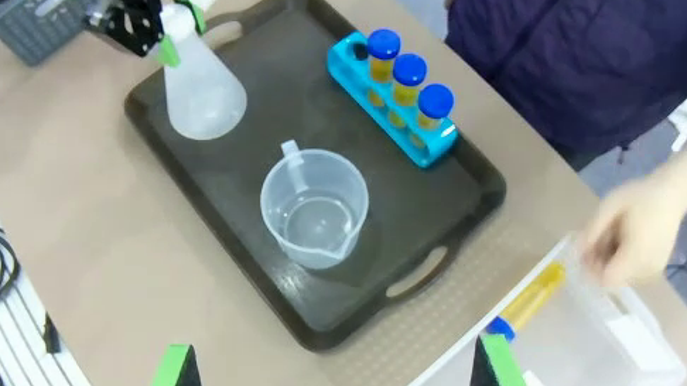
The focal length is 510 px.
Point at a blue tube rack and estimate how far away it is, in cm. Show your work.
Position in the image: (348, 69)
Edges: (335, 44), (444, 153)
Size in the image = sqrt((444 - 335)^2 + (153 - 44)^2) = 154 px
True size ≈ 17.3 cm
Depth = focal length * true size / size in the image = 510 * 17.3 / 154 = 57.3 cm
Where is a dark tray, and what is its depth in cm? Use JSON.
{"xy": [423, 211], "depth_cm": 56.4}
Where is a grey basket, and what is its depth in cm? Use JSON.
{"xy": [37, 20], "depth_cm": 57.4}
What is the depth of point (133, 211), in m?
0.572
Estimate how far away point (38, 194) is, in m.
0.580
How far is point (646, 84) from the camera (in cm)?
52.6
